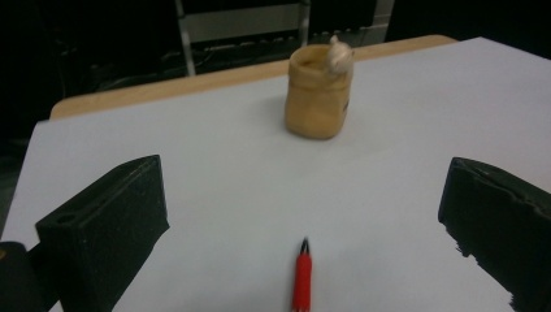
Input: The pot and the pen: which one is nearer to the camera?
1. the pen
2. the pot
Output: 1
Input: I'm curious how wide the pot is.
1. 11 cm
2. 6 cm
Output: 2
Input: How long is the pot in actual size?
1. 6 cm
2. 21 cm
3. 3 cm
4. 11 cm
Output: 4
